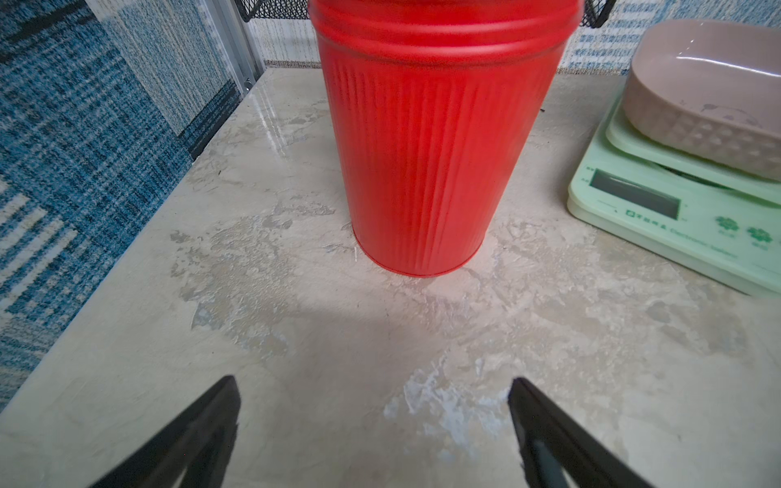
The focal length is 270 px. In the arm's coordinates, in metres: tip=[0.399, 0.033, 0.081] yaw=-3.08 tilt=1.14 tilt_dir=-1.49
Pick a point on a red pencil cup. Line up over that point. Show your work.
Red pencil cup: pixel (437, 72)
Going straight down, the gripper lands at: (384, 416)
Offset right in the picture: about 0.024 m
Offset up in the picture: about 0.076 m
Picture right, in the arm's axes = (cos(yaw), sin(yaw)) = (cos(-3.08), sin(-3.08)) = (-0.998, -0.062)
Picture up, in the arm's axes = (-sin(yaw), cos(yaw)) = (0.062, -0.998)
Move = offset right * picture right + offset up * picture up = 0.024 * (-0.998, -0.062) + 0.076 * (0.062, -0.998) = (-0.019, -0.077) m
New position = tip + move = (0.399, 0.033) + (-0.019, -0.077) = (0.380, -0.044) m
Length of the move = sqrt((-0.019)^2 + (-0.077)^2) = 0.079 m
Lined up before the move (within 0.02 m)? 0.079 >= 0.02, so no
